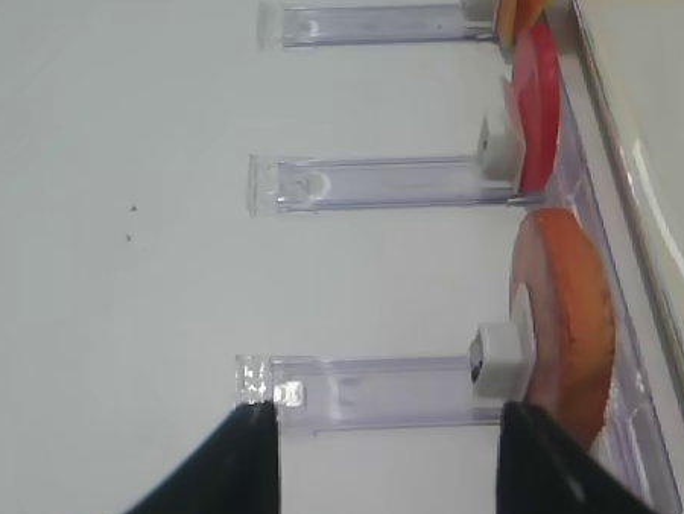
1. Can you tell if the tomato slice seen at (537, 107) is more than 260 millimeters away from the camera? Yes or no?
Yes
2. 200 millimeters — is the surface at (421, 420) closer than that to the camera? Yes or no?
No
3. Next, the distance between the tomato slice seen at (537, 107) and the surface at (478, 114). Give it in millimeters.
98 millimeters
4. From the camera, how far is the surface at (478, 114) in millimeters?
439 millimeters
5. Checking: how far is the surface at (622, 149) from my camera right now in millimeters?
410 millimeters
